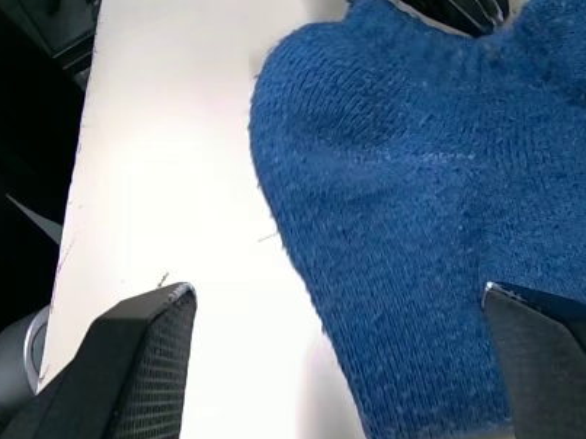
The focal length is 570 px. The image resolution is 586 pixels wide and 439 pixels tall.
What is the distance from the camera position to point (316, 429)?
0.12 metres

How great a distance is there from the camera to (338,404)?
0.406ft

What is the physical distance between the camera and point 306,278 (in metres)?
0.13

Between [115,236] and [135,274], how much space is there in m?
0.02

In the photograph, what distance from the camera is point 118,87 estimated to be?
23.6cm

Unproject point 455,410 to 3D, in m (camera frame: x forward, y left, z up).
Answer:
(0.104, -0.030, -0.036)

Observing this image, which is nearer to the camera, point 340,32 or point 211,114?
point 340,32

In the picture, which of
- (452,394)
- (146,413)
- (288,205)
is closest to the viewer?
(146,413)

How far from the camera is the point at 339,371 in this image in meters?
0.13

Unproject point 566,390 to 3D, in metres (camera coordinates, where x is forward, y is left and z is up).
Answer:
(0.073, -0.036, -0.023)

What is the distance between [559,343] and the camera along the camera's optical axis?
0.08 metres

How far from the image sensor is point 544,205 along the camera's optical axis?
0.388 feet

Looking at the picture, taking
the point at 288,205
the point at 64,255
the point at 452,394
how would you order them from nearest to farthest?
the point at 452,394 < the point at 288,205 < the point at 64,255

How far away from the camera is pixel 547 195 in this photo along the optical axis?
11.9 cm

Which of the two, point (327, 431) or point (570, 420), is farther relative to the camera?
point (327, 431)

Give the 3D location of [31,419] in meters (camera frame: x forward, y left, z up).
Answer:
(0.063, 0.030, -0.023)

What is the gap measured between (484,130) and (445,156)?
0.037 ft

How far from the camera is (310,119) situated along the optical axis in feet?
0.47

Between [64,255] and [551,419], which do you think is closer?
[551,419]

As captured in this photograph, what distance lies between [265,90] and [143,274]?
0.227 ft

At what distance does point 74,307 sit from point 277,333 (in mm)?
78

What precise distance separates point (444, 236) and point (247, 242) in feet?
0.20
